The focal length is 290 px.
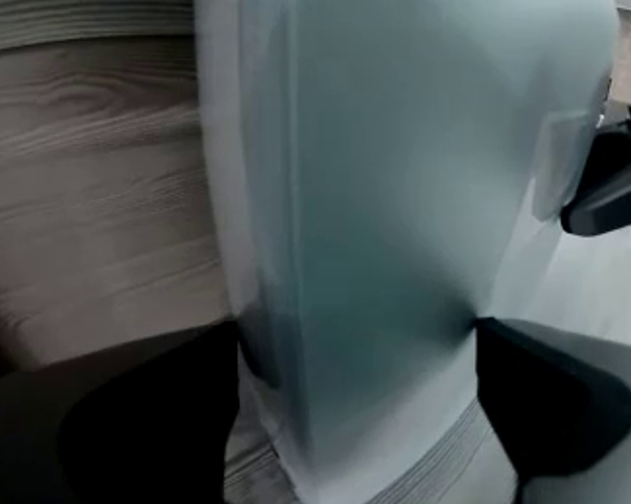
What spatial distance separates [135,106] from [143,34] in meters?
0.049

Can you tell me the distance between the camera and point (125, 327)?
0.879 ft

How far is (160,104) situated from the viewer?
0.180 metres

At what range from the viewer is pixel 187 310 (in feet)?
0.981

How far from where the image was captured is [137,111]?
0.573 ft

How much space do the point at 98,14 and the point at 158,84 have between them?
0.061 meters

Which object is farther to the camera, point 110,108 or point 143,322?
point 143,322

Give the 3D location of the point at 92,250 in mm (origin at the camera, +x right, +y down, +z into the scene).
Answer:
(-177, 6, 212)

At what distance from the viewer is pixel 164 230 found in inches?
9.43

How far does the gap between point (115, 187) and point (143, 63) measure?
0.092 m

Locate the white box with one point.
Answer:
(388,137)

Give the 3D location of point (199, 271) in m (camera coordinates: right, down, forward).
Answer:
(-0.111, 0.021, 0.282)

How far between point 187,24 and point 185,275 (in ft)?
0.696

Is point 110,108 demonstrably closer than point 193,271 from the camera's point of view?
Yes

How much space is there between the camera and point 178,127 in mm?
197

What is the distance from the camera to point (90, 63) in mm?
139

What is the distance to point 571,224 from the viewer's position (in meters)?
0.139
